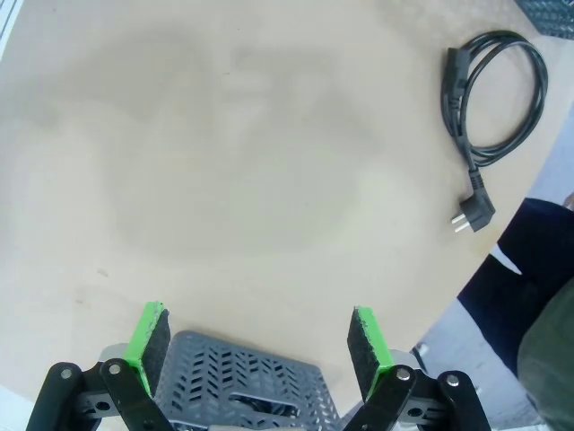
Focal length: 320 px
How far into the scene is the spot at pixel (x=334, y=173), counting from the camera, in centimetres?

The spot at pixel (x=334, y=173) is at a depth of 29.1 cm.

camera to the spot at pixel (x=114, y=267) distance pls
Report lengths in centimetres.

The range from the camera to the spot at pixel (x=114, y=267) is 29.9 cm.

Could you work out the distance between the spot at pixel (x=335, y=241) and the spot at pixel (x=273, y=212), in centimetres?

The spot at pixel (x=273, y=212) lies at a distance from the spot at pixel (x=335, y=241) of about 7.1 cm.

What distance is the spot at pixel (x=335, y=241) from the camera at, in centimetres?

The spot at pixel (x=335, y=241) has a depth from the camera of 32.2 cm.

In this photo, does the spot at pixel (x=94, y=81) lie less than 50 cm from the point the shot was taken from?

Yes

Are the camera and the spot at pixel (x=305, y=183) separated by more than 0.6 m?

No

